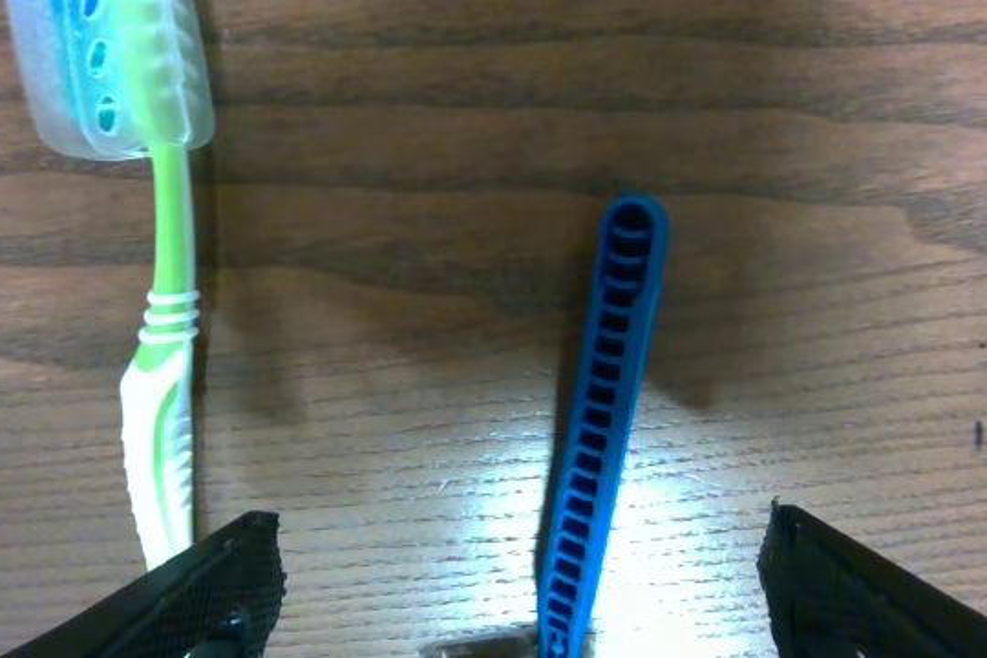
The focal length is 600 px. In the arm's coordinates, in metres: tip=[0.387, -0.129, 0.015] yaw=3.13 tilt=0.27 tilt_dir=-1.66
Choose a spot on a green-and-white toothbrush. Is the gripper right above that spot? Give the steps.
Green-and-white toothbrush: pixel (108, 52)
Spot straight below the gripper: (501, 477)
Offset right in the picture ≈ -0.059 m
Offset up in the picture ≈ 0.075 m
Picture right, in the arm's axes = (cos(yaw), sin(yaw)) = (cos(3.13), sin(3.13)) = (-1.000, 0.012)
Picture up, in the arm's axes = (-sin(yaw), cos(yaw)) = (-0.012, -1.000)
Move = offset right × picture right + offset up × picture up = -0.059 × (-1.000, 0.012) + 0.075 × (-0.012, -1.000) = (0.058, -0.076) m
Goal = tip + move = (0.387, -0.129) + (0.058, -0.076) = (0.445, -0.205) m
Length of the move = √(0.058² + (-0.076)²) = 0.096 m
Lined up (within 0.02 m)? 0.096 ≥ 0.02, so no
